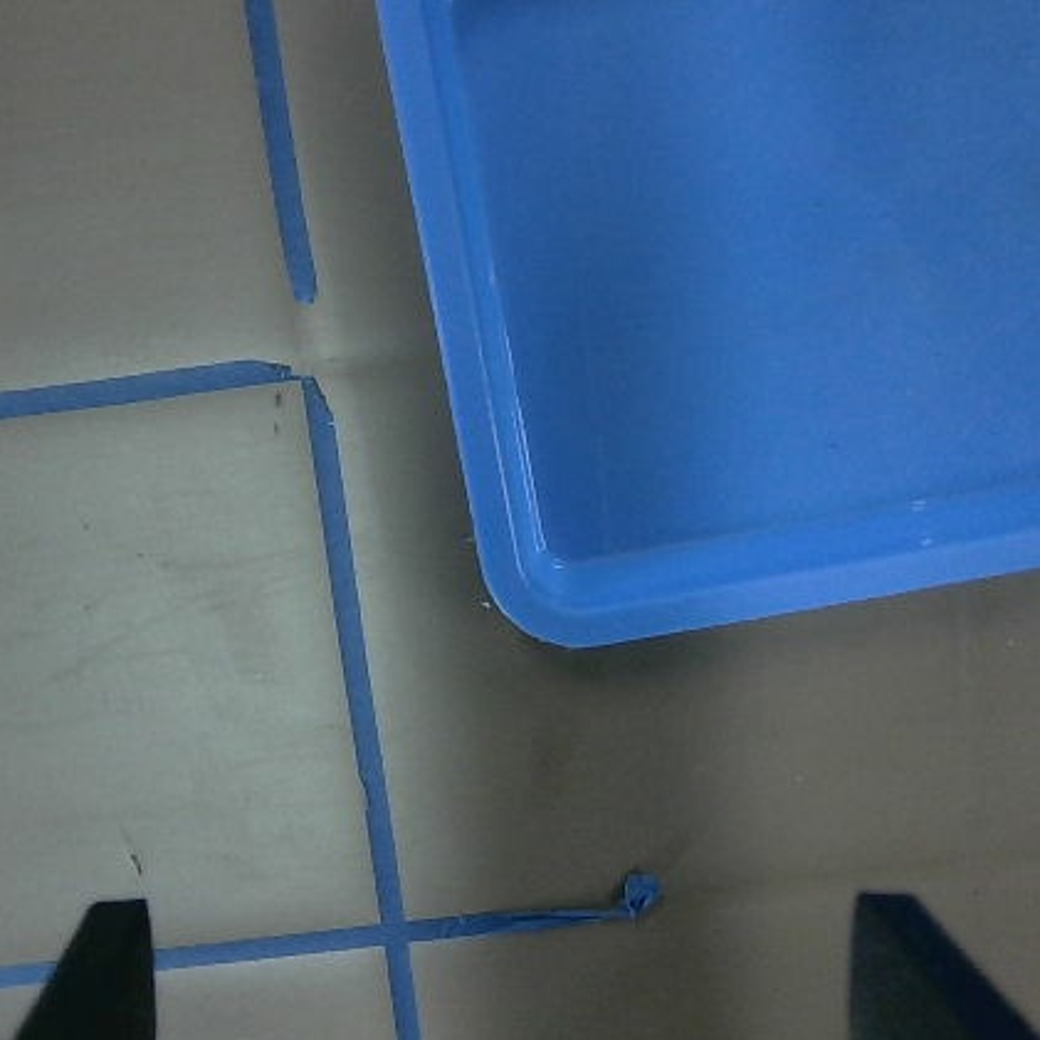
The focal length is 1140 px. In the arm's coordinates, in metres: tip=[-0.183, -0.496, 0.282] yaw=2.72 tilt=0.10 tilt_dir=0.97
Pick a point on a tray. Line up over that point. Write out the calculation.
Tray: pixel (463, 396)
Where the gripper would land: (466, 515)
Offset right in the image ≈ -0.001 m
Offset up in the image ≈ 0.043 m
Image right, in the arm's axes = (cos(yaw), sin(yaw)) = (cos(2.72), sin(2.72)) = (-0.912, 0.409)
Image up, in the arm's axes = (-sin(yaw), cos(yaw)) = (-0.409, -0.912)
Move = offset right × image right + offset up × image up = -0.001 × (-0.912, 0.409) + 0.043 × (-0.409, -0.912) = (-0.017, -0.040) m
Target = tip + move = (-0.183, -0.496) + (-0.017, -0.040) = (-0.200, -0.536) m
Distance to move = √((-0.017)² + (-0.040)²) = 0.043 m
Lined up already (within 0.02 m)? 0.043 ≥ 0.02, so no
